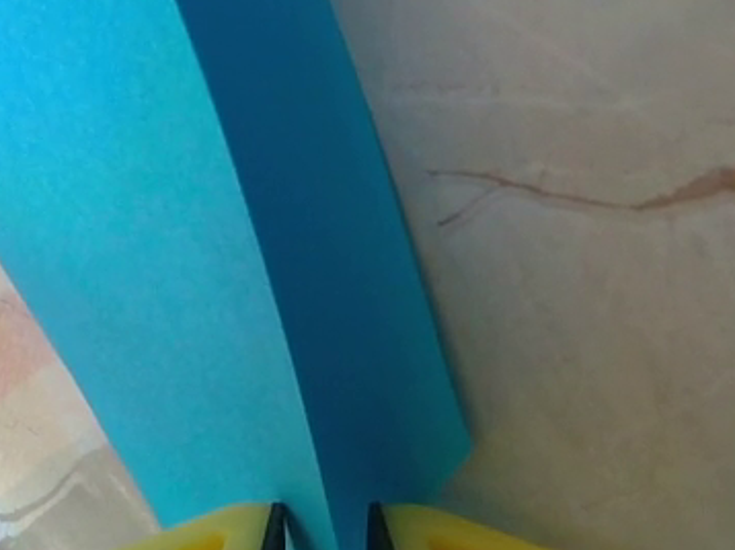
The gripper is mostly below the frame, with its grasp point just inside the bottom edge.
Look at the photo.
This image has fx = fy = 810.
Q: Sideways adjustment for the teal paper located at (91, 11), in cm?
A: 2.2 cm left.
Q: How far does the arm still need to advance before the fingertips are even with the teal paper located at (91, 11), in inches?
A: 0.3 in.
